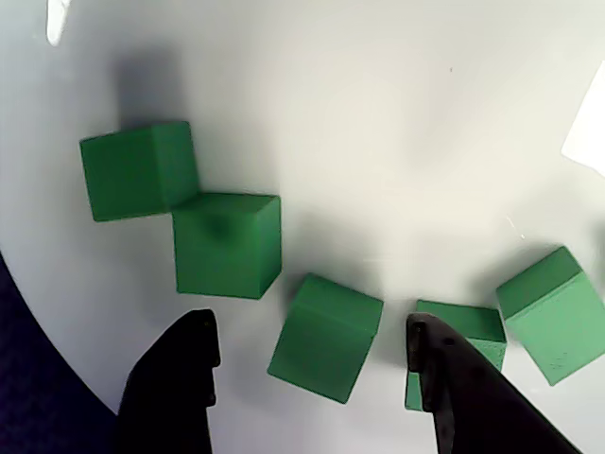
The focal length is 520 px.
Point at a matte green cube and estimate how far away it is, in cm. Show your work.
Location: (331, 326)
Opposite edges: (285, 322), (366, 354)
Apparent size = sqrt((366 - 285)^2 + (354 - 322)^2) = 87 px
True size ≈ 2.1 cm
Depth = focal length * true size / apparent size = 520 * 2.1 / 87 = 12.6 cm
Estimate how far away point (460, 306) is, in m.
0.130
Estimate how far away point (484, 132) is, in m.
0.122
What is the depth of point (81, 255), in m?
0.141
